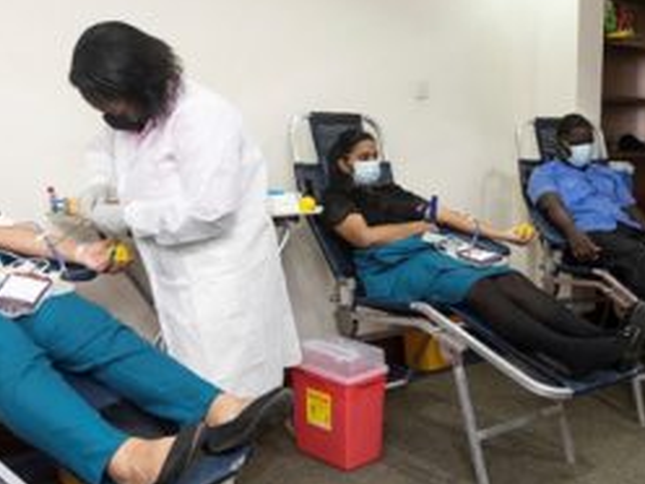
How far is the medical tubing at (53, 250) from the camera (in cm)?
208.4
